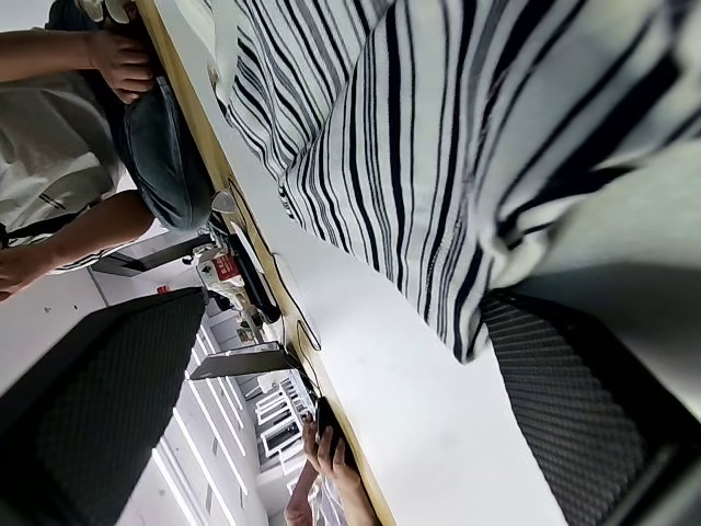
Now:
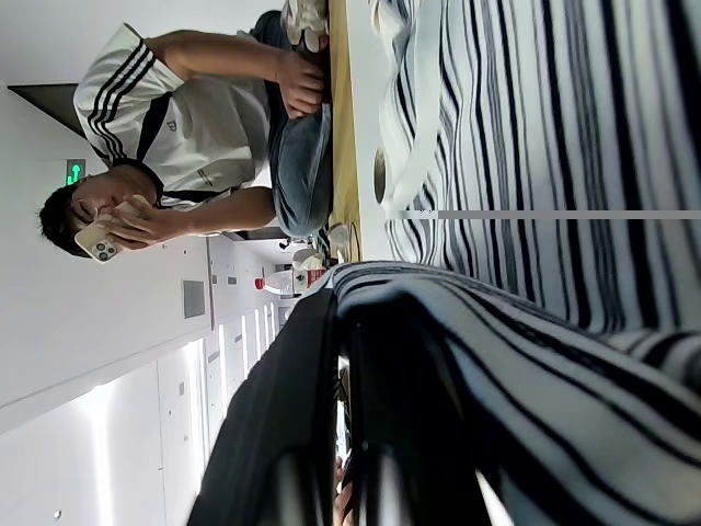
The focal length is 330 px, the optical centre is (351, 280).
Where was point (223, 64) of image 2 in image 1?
[25, 65]
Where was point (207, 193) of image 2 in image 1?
[62, 218]
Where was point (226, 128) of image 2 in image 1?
[55, 139]
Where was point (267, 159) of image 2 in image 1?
[120, 160]
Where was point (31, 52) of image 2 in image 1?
out of view
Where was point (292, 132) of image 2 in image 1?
[135, 117]
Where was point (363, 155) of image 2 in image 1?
[204, 93]
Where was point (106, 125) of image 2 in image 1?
out of view
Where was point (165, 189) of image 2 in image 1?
[9, 229]
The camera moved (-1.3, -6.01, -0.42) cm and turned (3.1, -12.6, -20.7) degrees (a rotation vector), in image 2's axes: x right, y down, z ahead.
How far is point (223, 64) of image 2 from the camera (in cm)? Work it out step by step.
Match in image 1: (25, 65)
Lens distortion: too large to triangulate
Estimated depth ≈ 78.9 cm
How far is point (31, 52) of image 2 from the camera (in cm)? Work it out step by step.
Match in image 1: out of view, so can't triangulate
Estimated depth ≈ 166.7 cm
